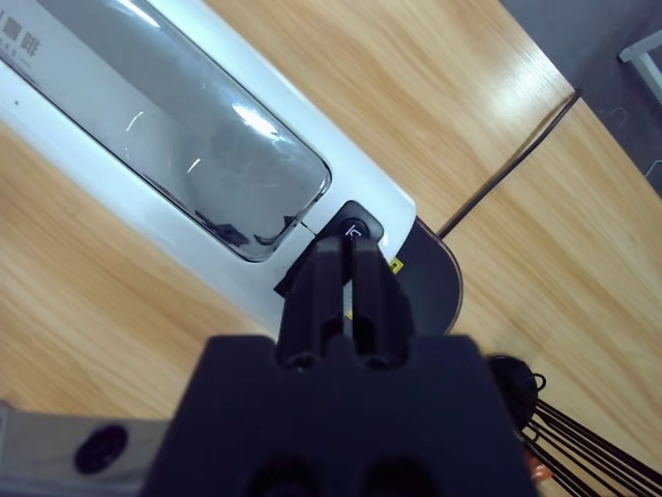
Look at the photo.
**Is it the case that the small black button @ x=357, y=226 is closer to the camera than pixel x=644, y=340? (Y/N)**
Y

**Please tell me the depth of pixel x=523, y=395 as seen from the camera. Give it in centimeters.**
35.8

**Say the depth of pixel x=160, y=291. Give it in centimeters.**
31.6

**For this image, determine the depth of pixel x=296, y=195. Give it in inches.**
4.6

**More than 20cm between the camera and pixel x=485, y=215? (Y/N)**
Y

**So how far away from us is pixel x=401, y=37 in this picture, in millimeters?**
337

